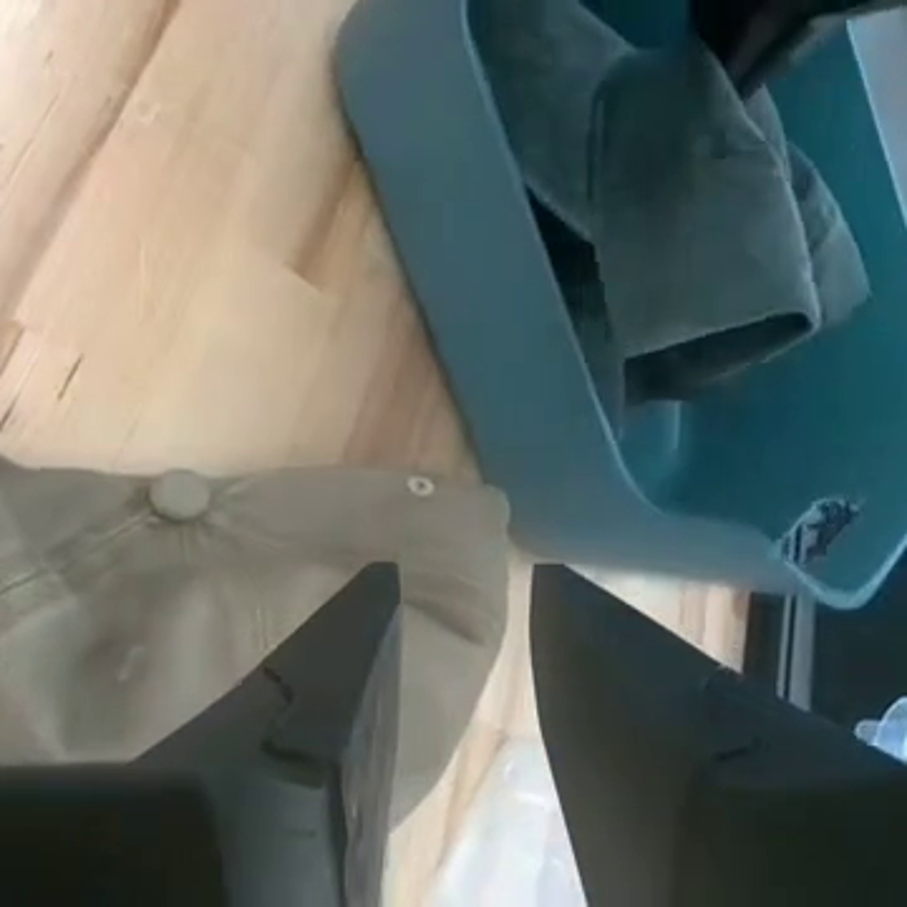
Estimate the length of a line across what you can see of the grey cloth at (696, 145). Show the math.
True size ≈ 8.2 cm
Edges: (557, 213), (775, 108)
Size in the image = √((775 − 557)² + (213 − 108)²) = 242 px
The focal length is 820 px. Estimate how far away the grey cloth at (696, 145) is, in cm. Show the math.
Depth = focal length × true size ÷ size in the image = 820 × 8.2 ÷ 242 = 27.8 cm
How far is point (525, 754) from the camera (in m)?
0.322
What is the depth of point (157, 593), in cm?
18.5
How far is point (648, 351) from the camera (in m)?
0.279
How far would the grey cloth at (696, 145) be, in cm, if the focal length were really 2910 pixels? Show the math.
Depth = focal length × true size ÷ size in the image = 2910 × 8.2 ÷ 242 = 98.6 cm
